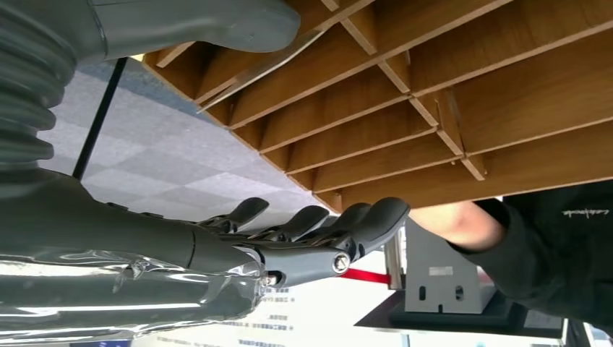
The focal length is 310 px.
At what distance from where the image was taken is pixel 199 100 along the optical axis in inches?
7.59

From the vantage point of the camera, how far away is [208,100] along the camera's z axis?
19.4 cm

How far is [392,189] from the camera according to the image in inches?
9.59

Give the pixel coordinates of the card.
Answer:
(252, 72)
